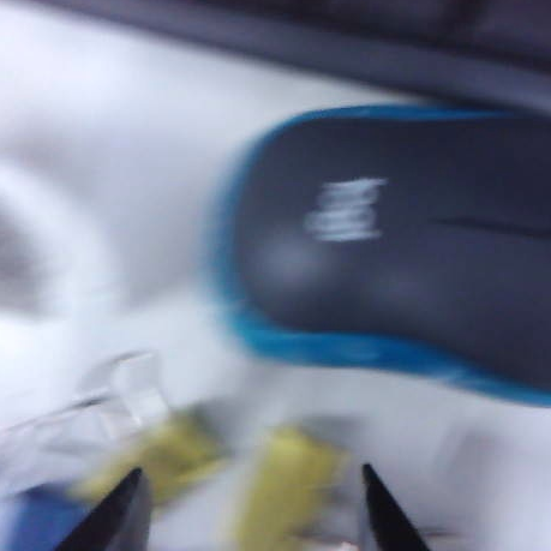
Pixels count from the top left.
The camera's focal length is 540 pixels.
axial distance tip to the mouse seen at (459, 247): 0.8 inches.
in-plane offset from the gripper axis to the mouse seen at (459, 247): 1.4 inches right; 1.3 inches up.
